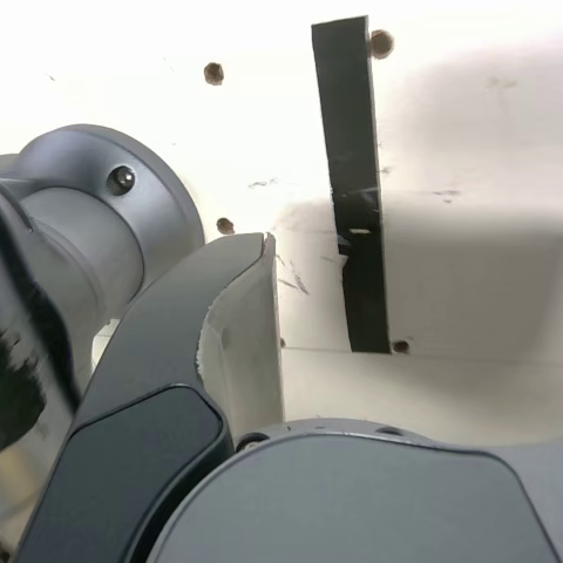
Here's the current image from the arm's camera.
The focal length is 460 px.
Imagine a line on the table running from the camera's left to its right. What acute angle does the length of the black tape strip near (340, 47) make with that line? about 80°
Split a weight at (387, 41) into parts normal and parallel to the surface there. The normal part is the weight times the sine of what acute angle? about 90°
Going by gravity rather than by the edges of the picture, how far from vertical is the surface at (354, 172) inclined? about 90°
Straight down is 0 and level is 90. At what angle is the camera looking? about 36°
